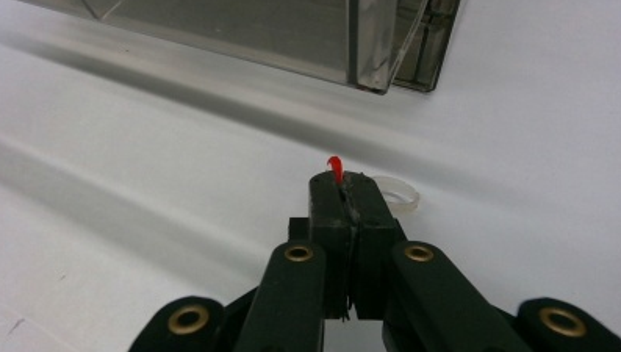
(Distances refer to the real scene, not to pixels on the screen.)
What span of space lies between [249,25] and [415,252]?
0.188 ft

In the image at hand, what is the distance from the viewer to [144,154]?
15.2 centimetres

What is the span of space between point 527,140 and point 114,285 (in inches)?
6.57

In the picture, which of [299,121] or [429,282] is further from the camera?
[299,121]

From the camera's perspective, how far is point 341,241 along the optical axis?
0.076 metres

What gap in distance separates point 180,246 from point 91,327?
1.48 inches

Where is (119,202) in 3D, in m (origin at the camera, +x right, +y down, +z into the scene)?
(-0.078, 0.011, 0.138)

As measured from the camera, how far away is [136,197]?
0.139 metres

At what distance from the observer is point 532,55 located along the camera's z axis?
6.42 inches

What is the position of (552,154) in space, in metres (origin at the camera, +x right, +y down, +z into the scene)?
(0.095, -0.009, 0.132)

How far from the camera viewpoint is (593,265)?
108 mm

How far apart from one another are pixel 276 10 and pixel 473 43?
14.6 centimetres

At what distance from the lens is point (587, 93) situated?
0.483 feet

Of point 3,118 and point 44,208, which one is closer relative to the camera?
point 44,208

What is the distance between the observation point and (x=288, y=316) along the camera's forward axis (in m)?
0.053

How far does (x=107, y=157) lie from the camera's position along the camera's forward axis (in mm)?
152

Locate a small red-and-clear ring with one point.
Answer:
[394, 194]

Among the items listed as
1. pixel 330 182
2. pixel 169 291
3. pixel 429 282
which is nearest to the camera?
pixel 429 282
